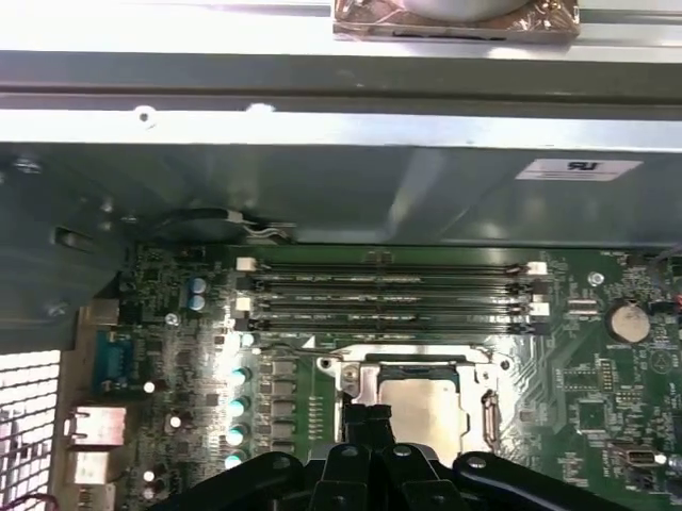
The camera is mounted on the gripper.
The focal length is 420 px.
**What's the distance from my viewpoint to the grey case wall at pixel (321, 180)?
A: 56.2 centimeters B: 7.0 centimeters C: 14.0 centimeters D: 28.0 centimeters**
C

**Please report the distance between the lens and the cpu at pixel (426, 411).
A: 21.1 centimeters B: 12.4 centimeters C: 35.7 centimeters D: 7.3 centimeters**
A

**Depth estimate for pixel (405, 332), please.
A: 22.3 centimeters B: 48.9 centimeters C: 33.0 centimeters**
A

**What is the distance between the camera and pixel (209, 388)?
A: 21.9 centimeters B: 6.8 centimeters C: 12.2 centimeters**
A

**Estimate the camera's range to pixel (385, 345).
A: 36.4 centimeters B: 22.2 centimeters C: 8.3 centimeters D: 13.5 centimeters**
B

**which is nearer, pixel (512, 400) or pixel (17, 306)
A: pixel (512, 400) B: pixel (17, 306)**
B

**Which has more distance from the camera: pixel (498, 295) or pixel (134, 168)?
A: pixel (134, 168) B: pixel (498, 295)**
B

